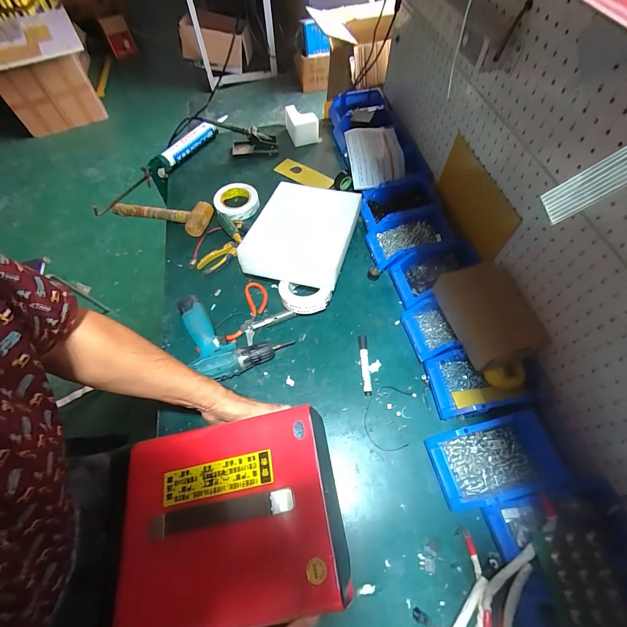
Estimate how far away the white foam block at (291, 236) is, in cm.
77.5
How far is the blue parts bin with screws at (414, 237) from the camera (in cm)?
80.0
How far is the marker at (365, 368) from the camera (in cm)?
66.3
